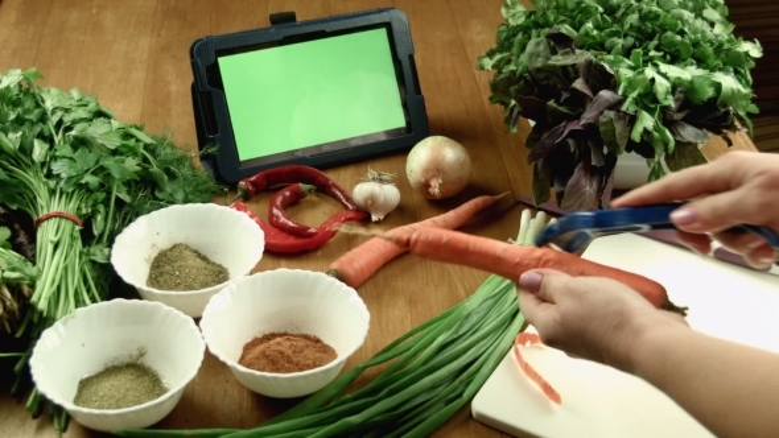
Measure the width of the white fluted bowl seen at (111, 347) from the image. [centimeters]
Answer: 12.1 centimeters or so.
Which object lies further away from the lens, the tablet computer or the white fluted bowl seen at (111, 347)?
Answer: The tablet computer, by depth.
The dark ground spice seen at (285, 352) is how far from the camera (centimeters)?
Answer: Approximately 89.9 centimeters.
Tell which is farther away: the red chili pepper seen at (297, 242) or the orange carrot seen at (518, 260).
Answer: That's the red chili pepper.
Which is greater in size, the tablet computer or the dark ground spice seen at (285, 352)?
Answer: The tablet computer is bigger.
